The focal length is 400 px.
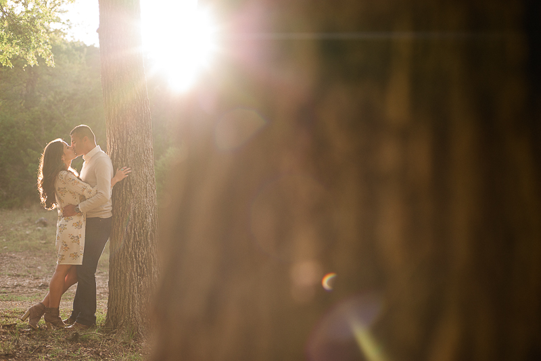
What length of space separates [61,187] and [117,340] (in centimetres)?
184

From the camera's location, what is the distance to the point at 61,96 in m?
23.5

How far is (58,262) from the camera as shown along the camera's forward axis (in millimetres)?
4551

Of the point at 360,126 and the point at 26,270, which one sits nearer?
the point at 360,126

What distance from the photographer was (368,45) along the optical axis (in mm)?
519

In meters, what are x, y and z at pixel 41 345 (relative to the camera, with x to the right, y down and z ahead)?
(-2.33, 1.68, 4.04)

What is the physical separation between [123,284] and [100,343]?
0.68 meters

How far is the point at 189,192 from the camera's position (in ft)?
1.95

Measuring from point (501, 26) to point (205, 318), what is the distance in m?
0.54

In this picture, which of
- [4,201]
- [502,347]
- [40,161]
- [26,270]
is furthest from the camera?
[4,201]

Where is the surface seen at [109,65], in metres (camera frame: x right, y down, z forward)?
(-2.03, -1.45, 4.99)

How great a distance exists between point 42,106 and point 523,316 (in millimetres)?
26537

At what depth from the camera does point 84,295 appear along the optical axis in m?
4.71

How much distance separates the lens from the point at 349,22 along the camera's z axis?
54 centimetres

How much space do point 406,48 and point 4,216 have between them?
2158cm

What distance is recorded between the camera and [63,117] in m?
22.5

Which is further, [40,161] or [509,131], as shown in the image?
[40,161]

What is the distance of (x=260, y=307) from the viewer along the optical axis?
1.76 ft

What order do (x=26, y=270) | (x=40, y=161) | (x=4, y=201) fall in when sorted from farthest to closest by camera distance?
(x=4, y=201) → (x=26, y=270) → (x=40, y=161)

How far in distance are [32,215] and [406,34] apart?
20.4 meters

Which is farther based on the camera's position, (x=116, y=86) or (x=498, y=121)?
(x=116, y=86)

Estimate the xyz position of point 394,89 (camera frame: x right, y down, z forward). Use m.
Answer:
(0.16, -0.12, 0.51)

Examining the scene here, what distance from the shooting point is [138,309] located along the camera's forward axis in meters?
4.76
